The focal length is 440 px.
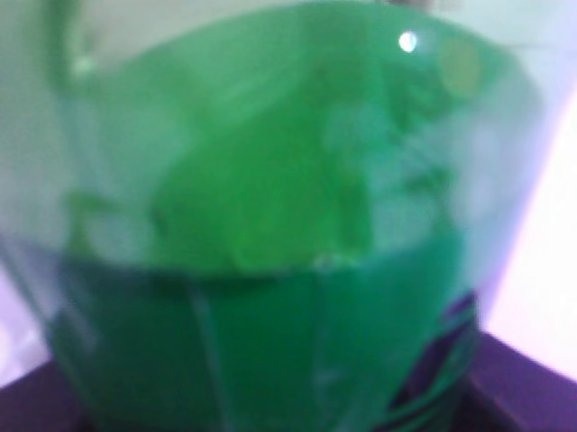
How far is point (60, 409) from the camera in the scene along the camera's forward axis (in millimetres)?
60

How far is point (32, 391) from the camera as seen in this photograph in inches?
2.52

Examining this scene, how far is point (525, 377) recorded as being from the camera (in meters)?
0.067

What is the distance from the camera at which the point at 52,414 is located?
0.058 meters

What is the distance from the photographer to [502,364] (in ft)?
0.233

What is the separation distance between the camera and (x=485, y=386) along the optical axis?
2.55 inches
